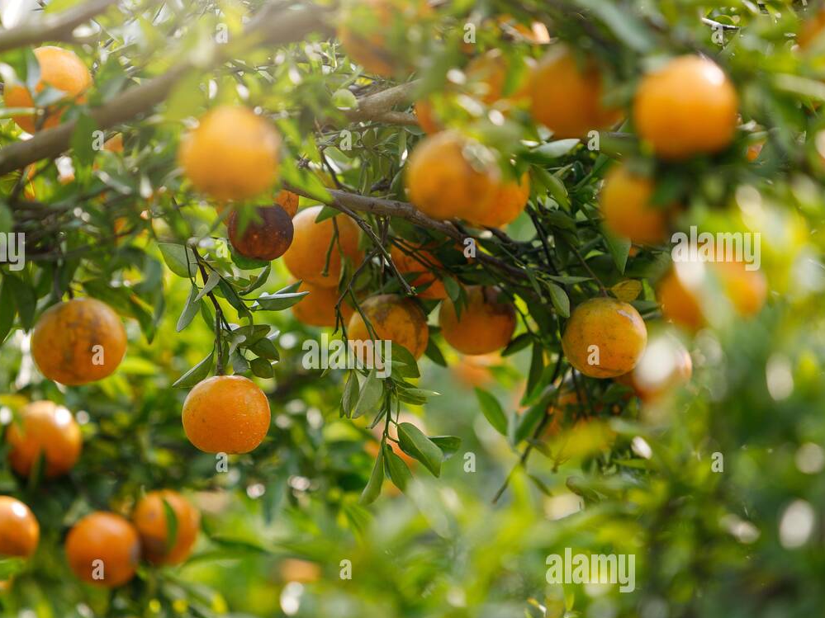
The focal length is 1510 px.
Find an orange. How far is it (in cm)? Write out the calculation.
Pixel: (693, 293)
Endpoints: (657, 300), (766, 284)
Apparent span = sqrt((766 - 657)**2 + (300 - 284)**2) = 110 px
True span ~ 7.1 cm
Distance from the camera = focal length * true span / apparent span = 1510 * 7.1 / 110 = 97.5 cm
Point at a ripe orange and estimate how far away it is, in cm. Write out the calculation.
Pixel: (686, 109)
Endpoints: (633, 125), (737, 92)
Apparent span = sqrt((737 - 633)**2 + (125 - 92)**2) = 109 px
True span ~ 6.4 cm
Distance from the camera = focal length * true span / apparent span = 1510 * 6.4 / 109 = 88.7 cm
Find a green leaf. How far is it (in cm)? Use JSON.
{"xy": [3, 313], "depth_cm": 129.9}
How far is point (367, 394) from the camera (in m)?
1.273
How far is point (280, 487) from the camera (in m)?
1.731
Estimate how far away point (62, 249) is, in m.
1.276
